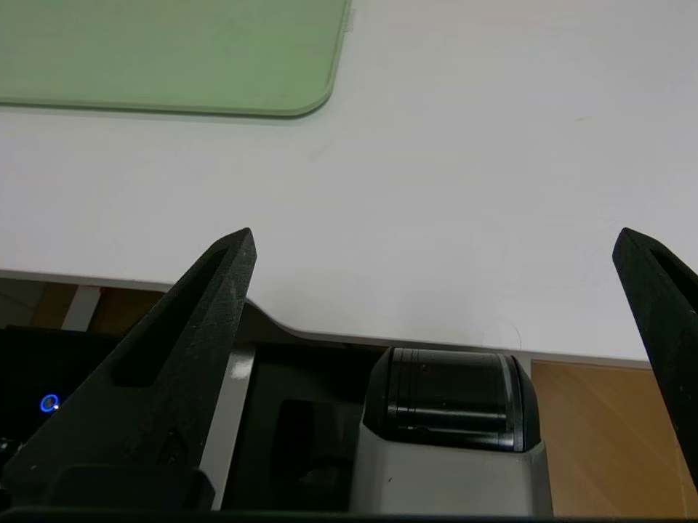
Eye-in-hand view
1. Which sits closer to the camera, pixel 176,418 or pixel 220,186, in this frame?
Pixel 176,418 is nearer the lens.
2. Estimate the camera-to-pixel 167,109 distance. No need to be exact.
Somewhere near 16in.
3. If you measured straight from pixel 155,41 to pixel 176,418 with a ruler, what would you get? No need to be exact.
About 18in, straight-line.
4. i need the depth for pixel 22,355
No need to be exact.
Estimated at 16in.
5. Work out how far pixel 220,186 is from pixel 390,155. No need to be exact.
It comes to 5in.
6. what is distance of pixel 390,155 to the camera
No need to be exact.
Roughly 14in from the viewpoint.
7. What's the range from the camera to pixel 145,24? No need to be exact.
Close to 18in.
